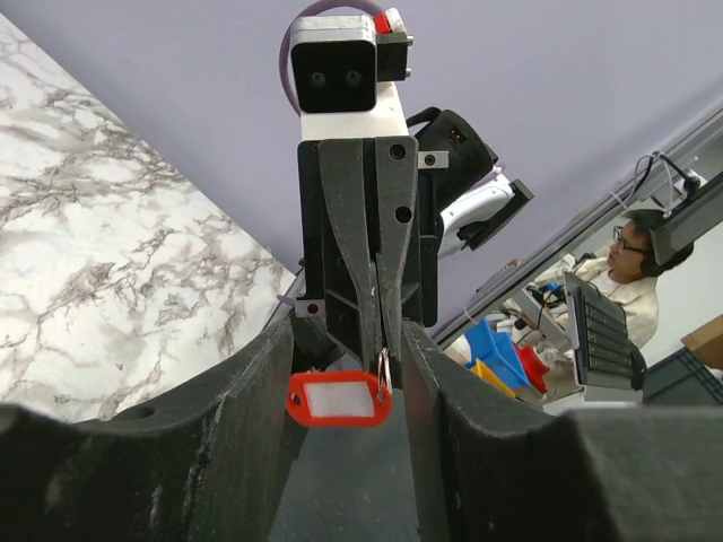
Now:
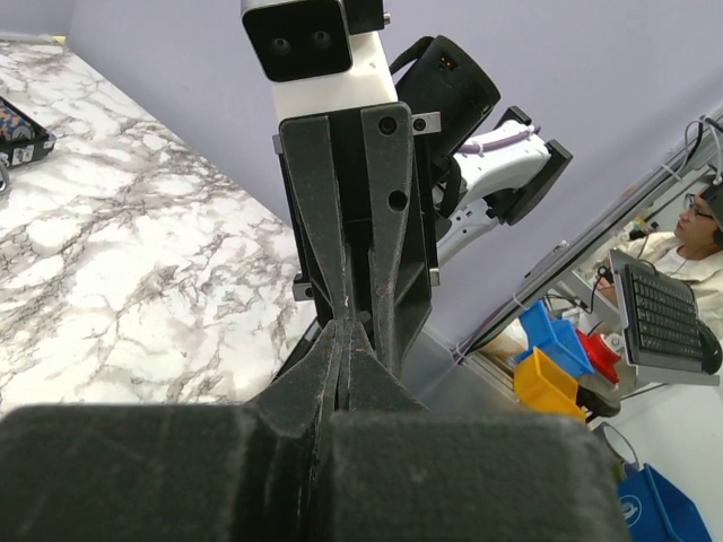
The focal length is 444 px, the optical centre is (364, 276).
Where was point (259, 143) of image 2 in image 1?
[210, 134]
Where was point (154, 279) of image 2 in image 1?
[85, 278]
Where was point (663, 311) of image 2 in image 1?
[606, 332]
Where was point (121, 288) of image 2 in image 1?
[44, 287]
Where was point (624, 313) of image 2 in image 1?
[575, 334]
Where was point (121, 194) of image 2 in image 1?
[47, 176]
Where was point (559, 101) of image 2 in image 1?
[523, 121]
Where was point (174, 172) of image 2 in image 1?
[111, 155]
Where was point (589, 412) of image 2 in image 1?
hidden
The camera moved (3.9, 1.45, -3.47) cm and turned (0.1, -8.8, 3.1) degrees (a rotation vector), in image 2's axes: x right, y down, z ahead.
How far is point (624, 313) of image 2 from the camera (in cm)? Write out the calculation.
In image 1: (575, 334)
Lens distortion: small
Corrected for the turn = (575, 334) rotated by (-0.1, 8.8, -3.1) degrees = (669, 326)
Parallax in x = 669 - 624 = 45 px
Pixels from centre = 669 - 364 = 305 px
Depth = (focal length * move right - pixels from centre * move ahead) / parallax = (444 * 3.9 - 305 * (-3.47)) / 45 = (1731.6 - (-1058.35)) / 45 = 2789.95 / 45 = 62.0 cm
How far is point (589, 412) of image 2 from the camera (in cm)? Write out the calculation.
In image 1: hidden, so can't triangulate
Depth by eye ≈ 173.9 cm
